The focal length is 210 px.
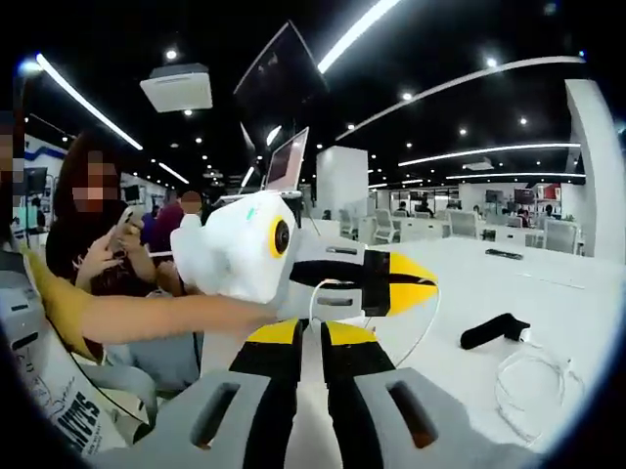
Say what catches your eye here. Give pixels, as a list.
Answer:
- white desktop [548, 283]
- looped wired earphones [533, 387]

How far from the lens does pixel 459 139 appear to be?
3483mm

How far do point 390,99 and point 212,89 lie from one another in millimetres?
2832

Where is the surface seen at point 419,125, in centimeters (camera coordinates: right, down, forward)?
(223.5, -224.2, 345.8)

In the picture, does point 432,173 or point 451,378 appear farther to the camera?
point 432,173

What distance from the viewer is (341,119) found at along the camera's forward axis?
3.752 m

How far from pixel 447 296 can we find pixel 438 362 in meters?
0.168

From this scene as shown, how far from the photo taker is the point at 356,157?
4978mm

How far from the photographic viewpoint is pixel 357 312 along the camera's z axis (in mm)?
148

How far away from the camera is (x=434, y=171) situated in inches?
188.21

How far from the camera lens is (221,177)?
553.4 cm

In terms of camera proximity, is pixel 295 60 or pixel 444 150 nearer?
pixel 295 60

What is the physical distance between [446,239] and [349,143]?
4.621 meters

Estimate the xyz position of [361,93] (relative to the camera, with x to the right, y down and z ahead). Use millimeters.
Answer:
(818, -2302, 2765)

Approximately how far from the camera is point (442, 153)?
4.179 meters

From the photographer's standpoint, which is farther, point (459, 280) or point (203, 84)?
point (203, 84)

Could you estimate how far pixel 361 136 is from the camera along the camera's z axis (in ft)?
14.442

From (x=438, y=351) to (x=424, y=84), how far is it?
347.2cm
